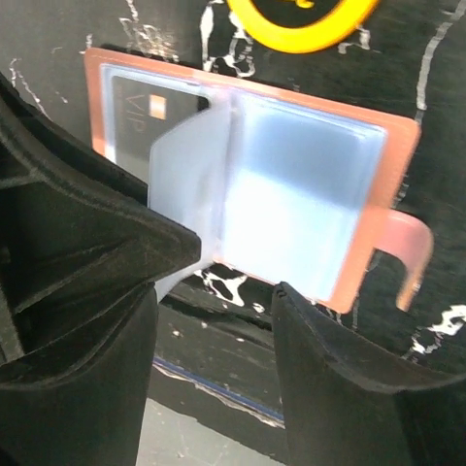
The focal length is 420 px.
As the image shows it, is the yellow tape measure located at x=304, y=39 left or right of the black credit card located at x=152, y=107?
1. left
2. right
2. right
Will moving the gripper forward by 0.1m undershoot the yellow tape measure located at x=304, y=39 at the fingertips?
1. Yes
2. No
2. No
